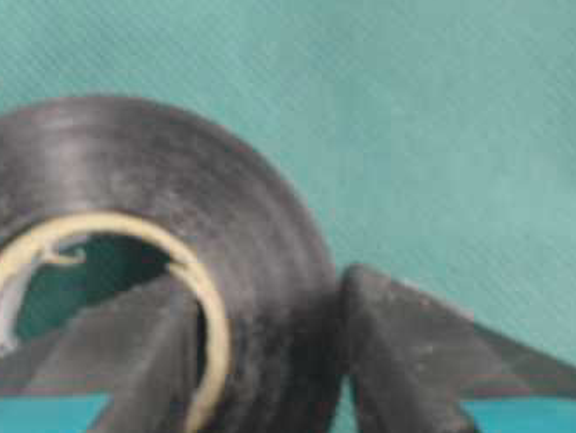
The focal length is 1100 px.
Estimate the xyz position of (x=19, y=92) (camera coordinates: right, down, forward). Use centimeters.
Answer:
(-4.3, -2.0, 17.6)

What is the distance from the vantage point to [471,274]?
179 mm

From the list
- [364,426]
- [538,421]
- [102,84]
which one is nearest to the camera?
[538,421]

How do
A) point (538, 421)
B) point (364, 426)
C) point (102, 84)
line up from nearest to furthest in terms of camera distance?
point (538, 421), point (364, 426), point (102, 84)

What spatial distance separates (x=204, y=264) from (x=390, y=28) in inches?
2.30

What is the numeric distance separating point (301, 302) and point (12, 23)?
69 millimetres

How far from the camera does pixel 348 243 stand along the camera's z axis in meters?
0.178

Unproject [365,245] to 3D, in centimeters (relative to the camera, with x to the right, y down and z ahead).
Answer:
(1.3, 0.5, 17.8)

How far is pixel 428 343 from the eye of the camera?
0.124 m

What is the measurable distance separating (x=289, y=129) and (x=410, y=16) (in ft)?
0.089

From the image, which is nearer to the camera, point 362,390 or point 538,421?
point 538,421

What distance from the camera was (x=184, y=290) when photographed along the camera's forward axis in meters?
0.146

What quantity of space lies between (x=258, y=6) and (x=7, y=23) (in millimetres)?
41

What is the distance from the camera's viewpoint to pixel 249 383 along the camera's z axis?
0.479 ft

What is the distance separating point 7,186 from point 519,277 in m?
0.084

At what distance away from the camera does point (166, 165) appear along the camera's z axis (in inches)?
5.65

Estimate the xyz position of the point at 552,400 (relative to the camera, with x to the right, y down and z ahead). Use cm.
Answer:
(2.4, 1.7, 10.2)

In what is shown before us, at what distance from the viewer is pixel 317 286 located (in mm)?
148

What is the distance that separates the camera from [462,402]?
4.02 inches

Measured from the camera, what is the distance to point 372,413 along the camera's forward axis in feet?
0.452

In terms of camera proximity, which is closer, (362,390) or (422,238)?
(362,390)

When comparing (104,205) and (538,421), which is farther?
(104,205)

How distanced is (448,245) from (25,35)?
0.250ft
